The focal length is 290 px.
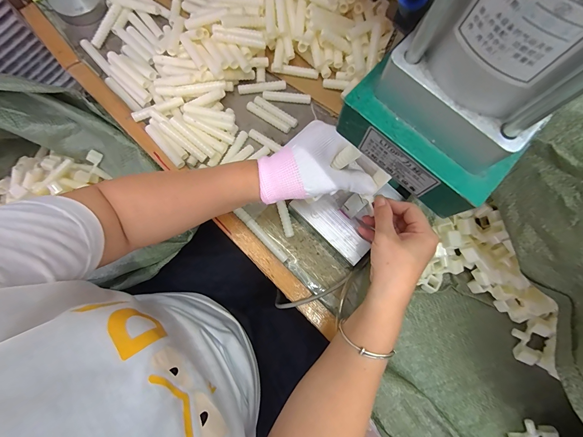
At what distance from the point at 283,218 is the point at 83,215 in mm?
243

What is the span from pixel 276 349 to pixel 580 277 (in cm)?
41.6

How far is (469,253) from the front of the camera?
15.18 inches

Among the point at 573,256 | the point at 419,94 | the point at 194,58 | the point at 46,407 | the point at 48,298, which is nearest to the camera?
the point at 419,94

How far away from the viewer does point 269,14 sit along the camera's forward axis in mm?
450

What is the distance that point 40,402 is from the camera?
6.73 inches

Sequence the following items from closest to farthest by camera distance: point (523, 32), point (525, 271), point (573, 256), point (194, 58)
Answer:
point (523, 32) → point (573, 256) → point (525, 271) → point (194, 58)

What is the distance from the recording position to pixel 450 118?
139 mm

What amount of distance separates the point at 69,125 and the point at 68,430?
53.3cm

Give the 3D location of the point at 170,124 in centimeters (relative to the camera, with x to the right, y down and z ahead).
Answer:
(-17.7, -13.8, 42.7)

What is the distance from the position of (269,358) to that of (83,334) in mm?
353

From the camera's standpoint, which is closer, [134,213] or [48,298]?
[48,298]

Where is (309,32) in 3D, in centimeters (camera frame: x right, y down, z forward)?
(2.7, -28.0, 43.9)

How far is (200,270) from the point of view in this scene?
0.497 metres

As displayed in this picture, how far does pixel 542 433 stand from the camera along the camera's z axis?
0.386 meters

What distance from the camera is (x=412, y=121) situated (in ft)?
0.520

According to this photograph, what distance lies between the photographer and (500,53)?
4.11 inches

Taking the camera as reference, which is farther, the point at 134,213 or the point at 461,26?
the point at 134,213

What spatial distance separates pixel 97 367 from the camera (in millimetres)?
206

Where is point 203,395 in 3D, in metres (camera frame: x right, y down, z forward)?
(-0.081, 0.162, 0.267)

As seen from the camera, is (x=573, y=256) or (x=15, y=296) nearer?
(x=15, y=296)

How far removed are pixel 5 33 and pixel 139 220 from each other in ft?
1.778
